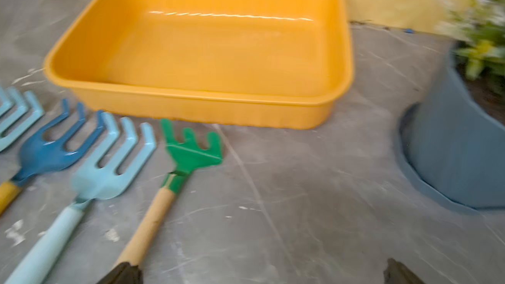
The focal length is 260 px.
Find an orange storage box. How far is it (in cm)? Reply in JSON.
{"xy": [199, 45], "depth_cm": 42.9}
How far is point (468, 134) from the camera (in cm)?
19.4
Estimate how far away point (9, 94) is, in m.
0.382
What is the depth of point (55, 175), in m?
0.307
